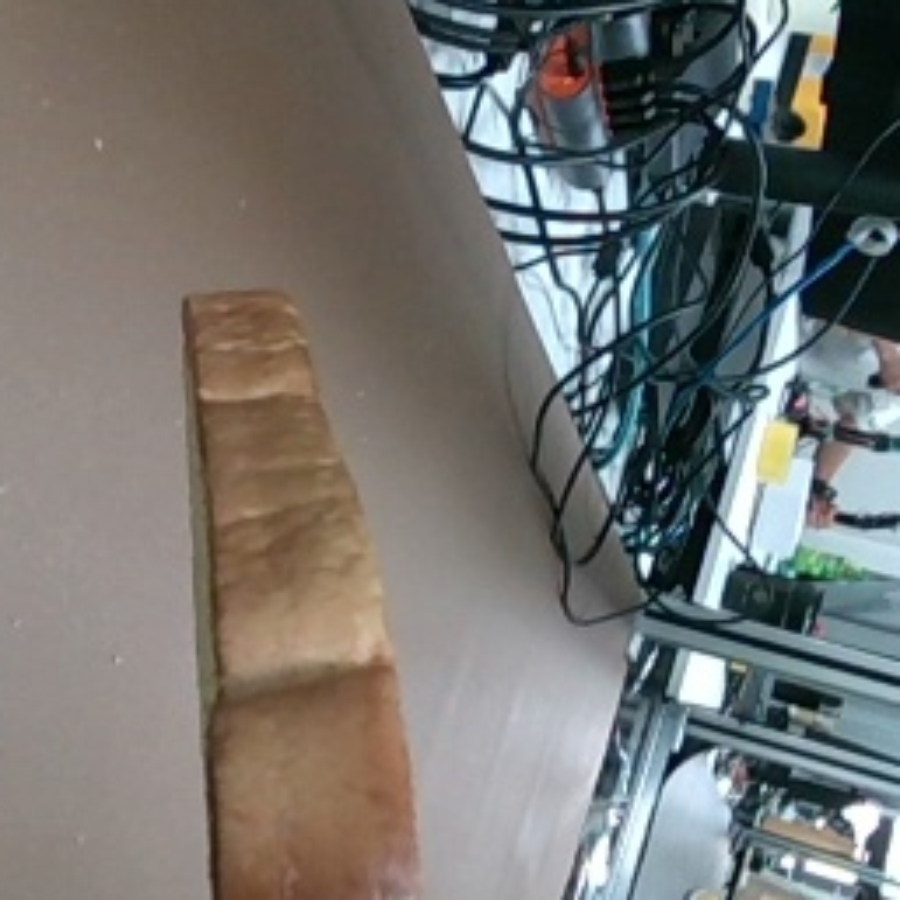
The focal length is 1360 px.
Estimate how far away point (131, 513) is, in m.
0.442
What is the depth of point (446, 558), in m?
0.774
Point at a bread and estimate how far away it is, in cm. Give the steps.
Location: (313, 831)
Endpoints: (207, 734), (400, 726)
Span in the image = sqrt((400 - 207)^2 + (734 - 726)^2) = 193 px
Physical span: about 1.8 cm
Depth = focal length * physical span / span in the image = 1360 * 1.8 / 193 = 12.7 cm
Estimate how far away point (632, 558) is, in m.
1.326
